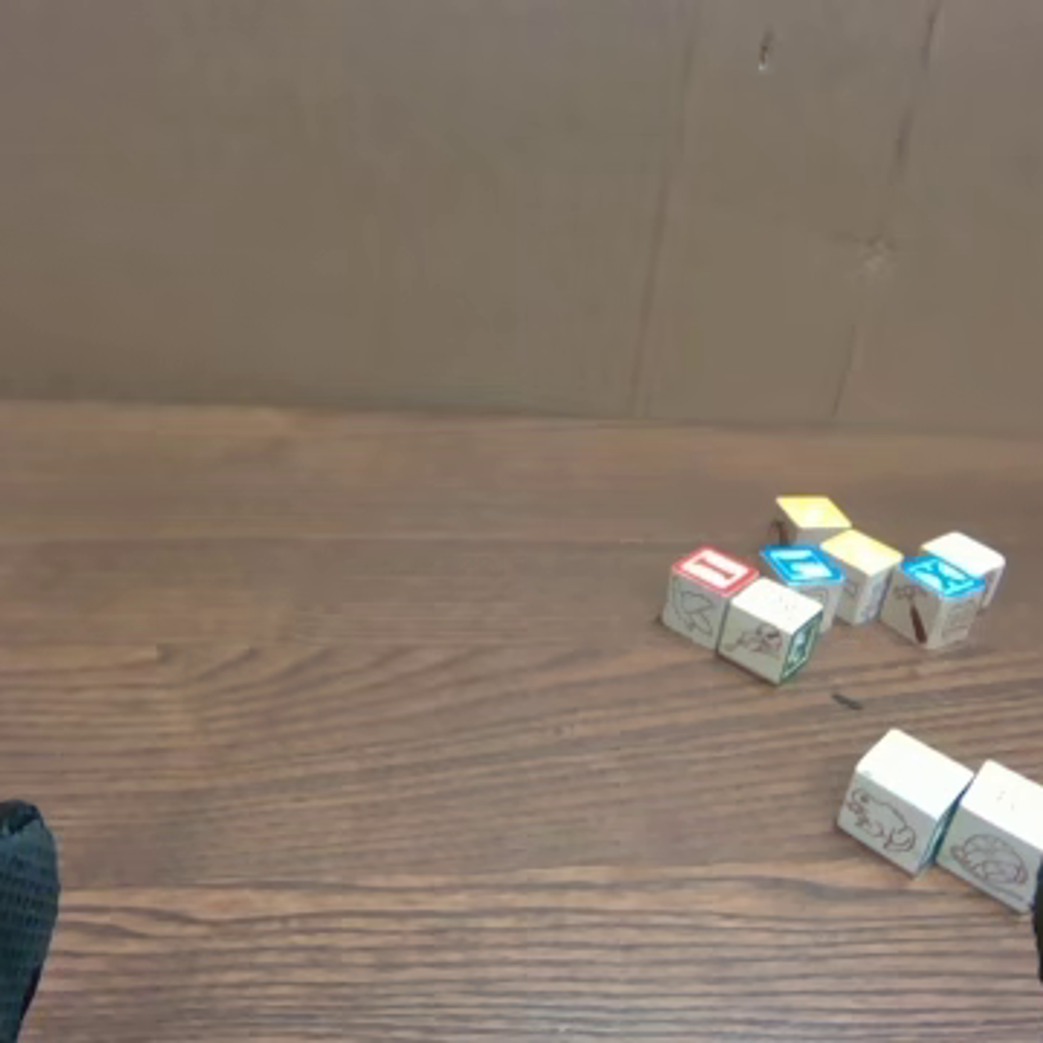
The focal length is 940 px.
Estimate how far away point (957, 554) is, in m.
0.45
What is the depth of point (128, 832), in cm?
30.2
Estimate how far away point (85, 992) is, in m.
0.26
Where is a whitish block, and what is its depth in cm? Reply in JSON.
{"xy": [911, 780], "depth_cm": 31.4}
